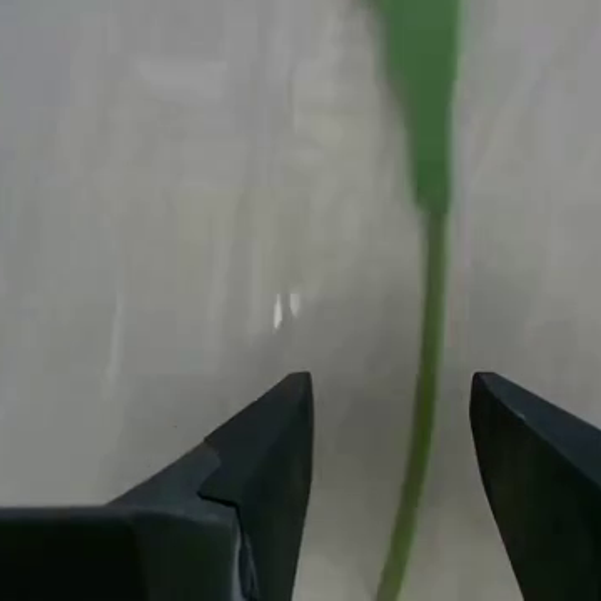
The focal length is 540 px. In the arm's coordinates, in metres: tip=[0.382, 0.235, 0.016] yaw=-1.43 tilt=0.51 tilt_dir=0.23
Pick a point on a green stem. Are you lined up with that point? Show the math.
Green stem: at (429, 318)
Where the gripper would land: (390, 399)
Gap right in the picture ≈ 0.010 m
Gap up in the picture ≈ 0.019 m
Picture right, in the arm's axes = (cos(yaw), sin(yaw)) = (cos(-1.43), sin(-1.43)) = (0.140, -0.990)
Picture up, in the arm's axes = (-sin(yaw), cos(yaw)) = (0.990, 0.140)
Move = gap right · picture right + gap up · picture up = 0.010 · (0.140, -0.990) + 0.019 · (0.990, 0.140) = (0.020, -0.007) m
New position = tip + move = (0.382, 0.235) + (0.020, -0.007) = (0.402, 0.228) m
Distance to move = √(0.020² + (-0.007)²) = 0.021 m
Lined up (within 0.02 m)? 0.021 ≥ 0.02, so no
